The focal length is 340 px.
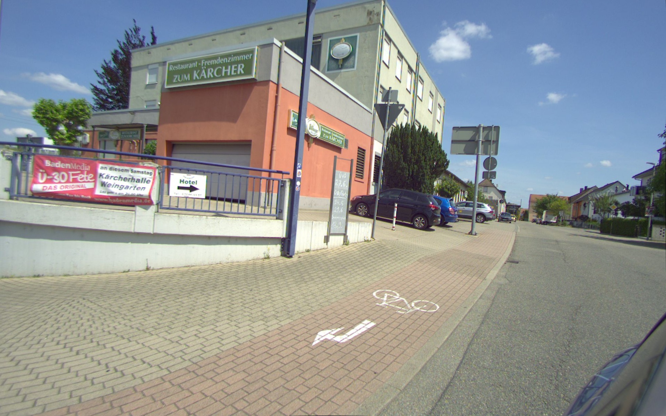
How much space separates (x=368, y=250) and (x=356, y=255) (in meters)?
0.59

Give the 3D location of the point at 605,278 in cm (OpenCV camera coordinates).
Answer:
(606, 157, 754)

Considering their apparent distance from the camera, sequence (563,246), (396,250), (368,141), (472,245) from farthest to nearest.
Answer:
1. (368,141)
2. (563,246)
3. (472,245)
4. (396,250)

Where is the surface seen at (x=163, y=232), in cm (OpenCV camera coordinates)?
(-289, 48, 602)

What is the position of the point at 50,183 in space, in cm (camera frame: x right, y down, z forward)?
(-474, -34, 586)

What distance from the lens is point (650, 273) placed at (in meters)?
8.42

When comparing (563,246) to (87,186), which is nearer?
(87,186)

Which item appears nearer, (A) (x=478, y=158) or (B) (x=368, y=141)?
(A) (x=478, y=158)

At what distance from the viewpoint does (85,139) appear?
85.9ft

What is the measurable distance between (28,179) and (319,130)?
955 centimetres

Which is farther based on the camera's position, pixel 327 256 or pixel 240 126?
pixel 240 126

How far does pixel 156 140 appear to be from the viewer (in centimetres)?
1373

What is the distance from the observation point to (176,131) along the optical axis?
13210 millimetres

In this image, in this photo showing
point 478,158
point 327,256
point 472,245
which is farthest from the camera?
point 478,158

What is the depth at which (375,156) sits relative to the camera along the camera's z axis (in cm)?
1994

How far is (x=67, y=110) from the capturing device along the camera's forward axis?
2315 centimetres

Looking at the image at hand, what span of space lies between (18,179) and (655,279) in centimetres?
1286

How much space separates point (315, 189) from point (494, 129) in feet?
27.5

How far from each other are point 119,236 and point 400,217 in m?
10.7

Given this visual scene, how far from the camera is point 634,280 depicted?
735cm

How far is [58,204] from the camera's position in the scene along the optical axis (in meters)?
5.76

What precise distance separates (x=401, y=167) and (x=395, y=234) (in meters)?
8.88

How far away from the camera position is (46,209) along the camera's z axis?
5744 millimetres
